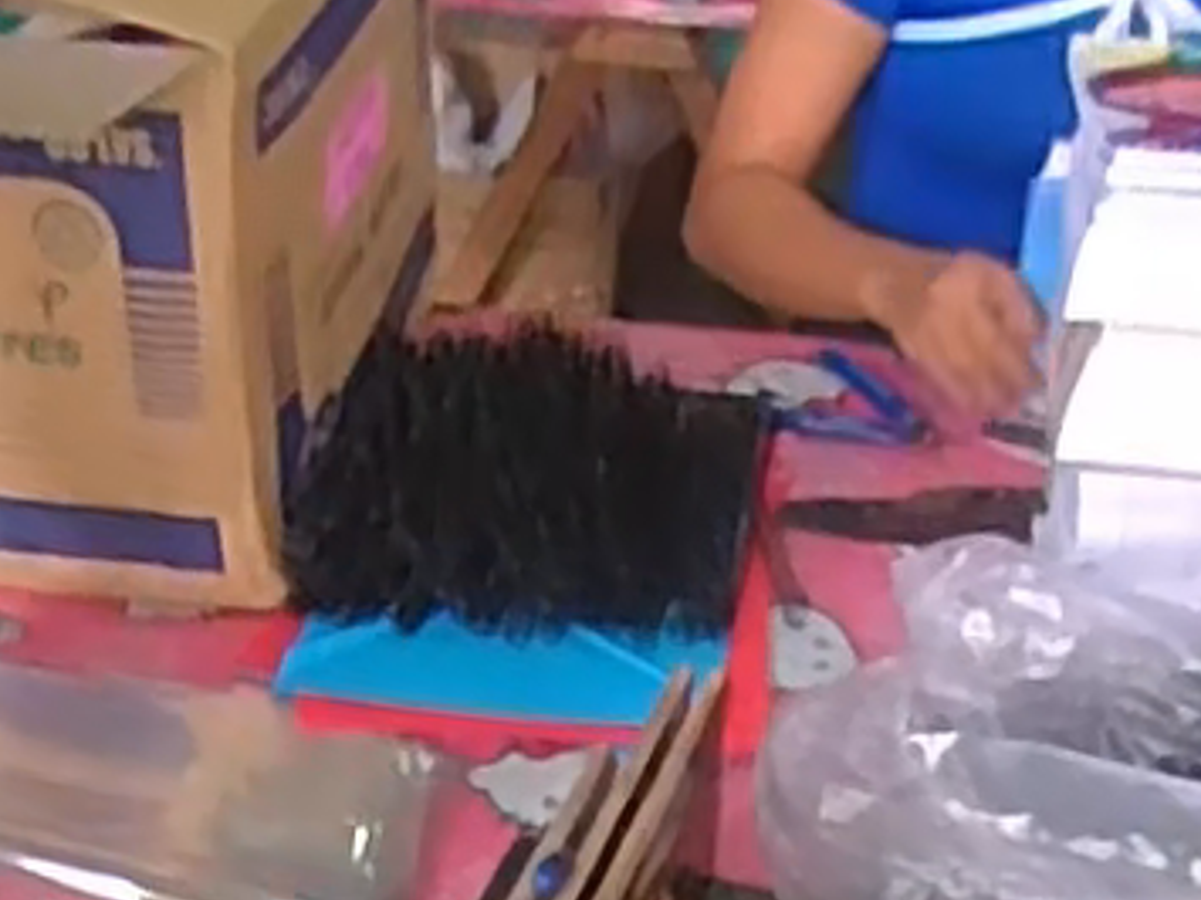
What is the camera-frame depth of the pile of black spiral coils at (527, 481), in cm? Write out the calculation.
Edges: (288, 487), (755, 514)
Real size across the line of sight ≈ 25.7 cm
Apparent size = sqrt((755 - 288)^2 + (514 - 487)^2) = 468 px
Focal length ≈ 2110 px
Depth = focal length * real size / apparent size = 2110 * 25.7 / 468 = 115.9 cm
